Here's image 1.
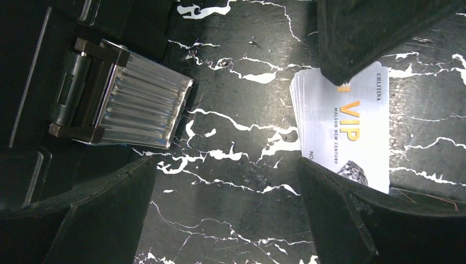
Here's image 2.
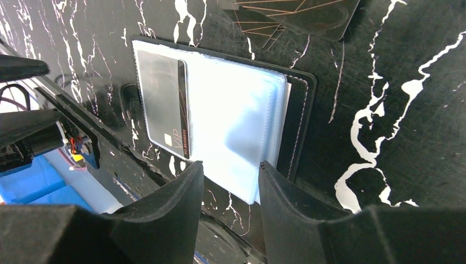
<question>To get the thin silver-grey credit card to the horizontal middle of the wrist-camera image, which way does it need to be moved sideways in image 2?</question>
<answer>Right</answer>
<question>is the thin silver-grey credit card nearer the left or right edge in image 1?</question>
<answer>Right</answer>
